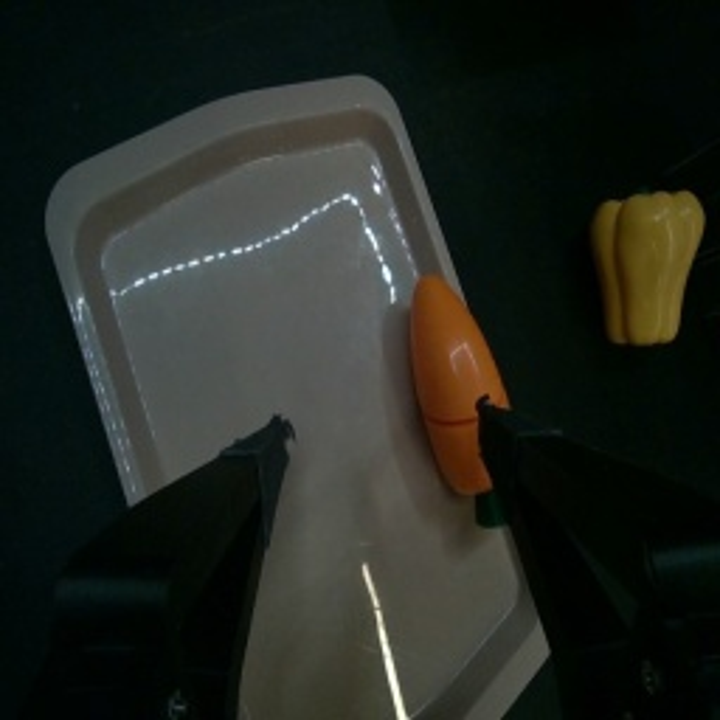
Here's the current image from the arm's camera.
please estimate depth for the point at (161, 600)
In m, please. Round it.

0.07 m

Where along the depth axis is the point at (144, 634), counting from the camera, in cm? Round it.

7 cm

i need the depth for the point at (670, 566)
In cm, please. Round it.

7 cm

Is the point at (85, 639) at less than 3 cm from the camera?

No

